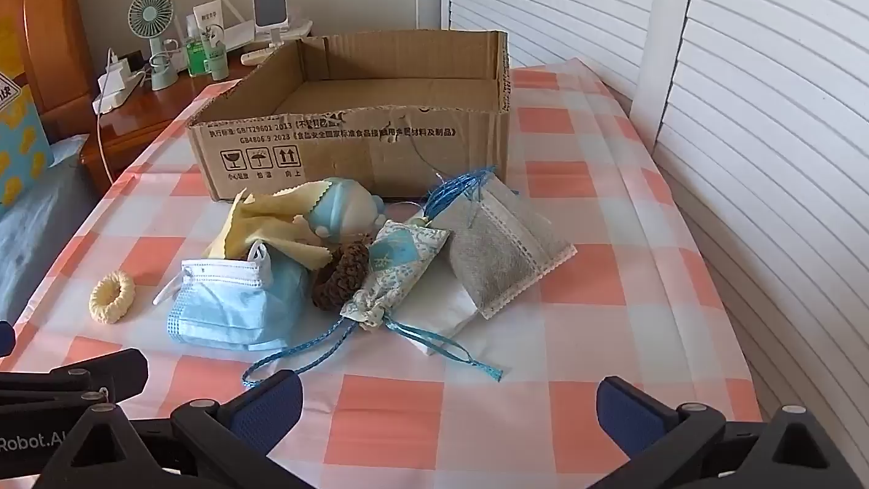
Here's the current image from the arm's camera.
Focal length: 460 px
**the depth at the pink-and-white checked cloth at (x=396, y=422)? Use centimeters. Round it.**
About 22 cm from the camera.

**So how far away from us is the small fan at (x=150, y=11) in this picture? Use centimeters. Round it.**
It's about 65 cm away.

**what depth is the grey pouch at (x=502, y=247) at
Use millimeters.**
About 267 mm.

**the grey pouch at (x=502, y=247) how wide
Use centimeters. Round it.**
Close to 6 cm.

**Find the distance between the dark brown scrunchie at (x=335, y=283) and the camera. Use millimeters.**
253 mm.

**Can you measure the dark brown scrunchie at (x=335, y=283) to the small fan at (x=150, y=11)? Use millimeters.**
Somewhere around 838 mm.

